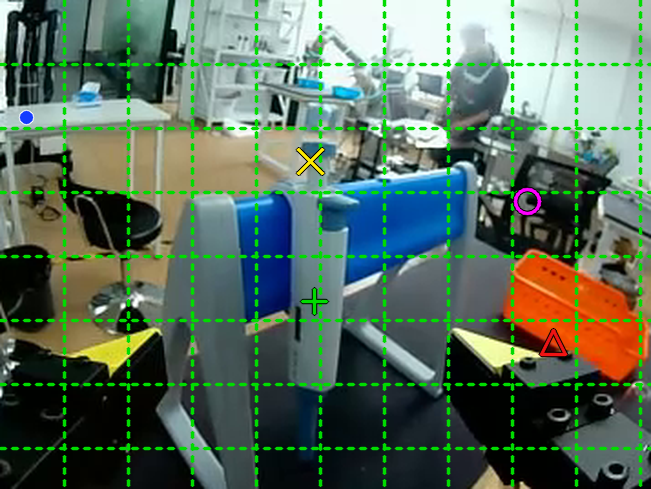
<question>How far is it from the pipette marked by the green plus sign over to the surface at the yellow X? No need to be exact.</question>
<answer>75 mm</answer>
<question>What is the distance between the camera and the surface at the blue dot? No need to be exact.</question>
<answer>Estimated at 1223 mm.</answer>
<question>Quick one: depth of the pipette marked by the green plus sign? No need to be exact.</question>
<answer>210 mm or so.</answer>
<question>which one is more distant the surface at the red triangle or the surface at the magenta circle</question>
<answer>The surface at the magenta circle lies farther out.</answer>
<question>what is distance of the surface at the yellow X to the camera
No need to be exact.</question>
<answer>It's about 198 mm away.</answer>
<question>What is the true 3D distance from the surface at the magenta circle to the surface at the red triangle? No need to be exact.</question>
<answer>~2284 mm</answer>
